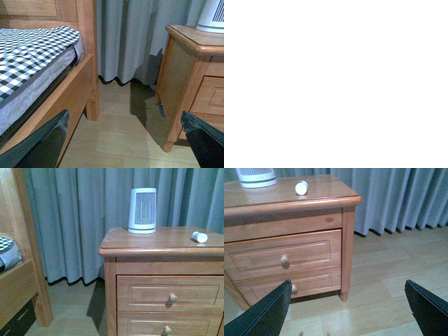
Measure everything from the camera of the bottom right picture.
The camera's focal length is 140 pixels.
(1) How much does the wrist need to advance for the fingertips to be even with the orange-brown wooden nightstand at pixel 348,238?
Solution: 13.4 inches
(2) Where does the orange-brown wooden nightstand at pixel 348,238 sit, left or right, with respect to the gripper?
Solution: right
